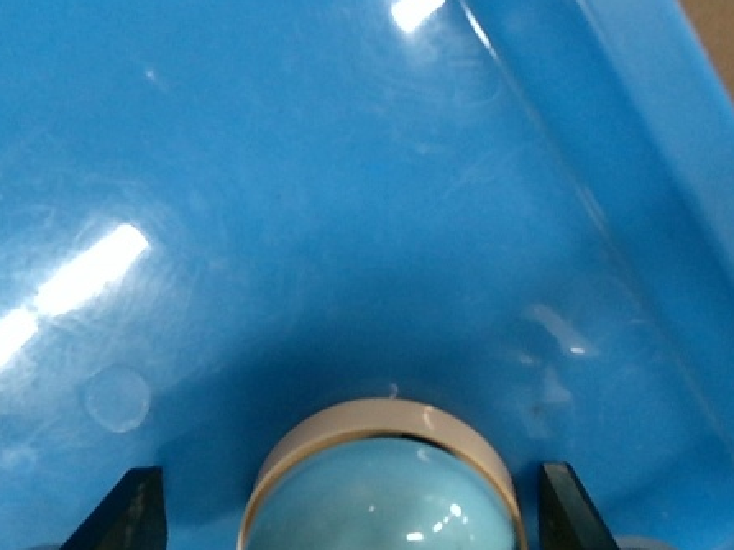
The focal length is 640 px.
Euclidean distance, fingertips → the blue bell, in mm?
Answer:
45 millimeters
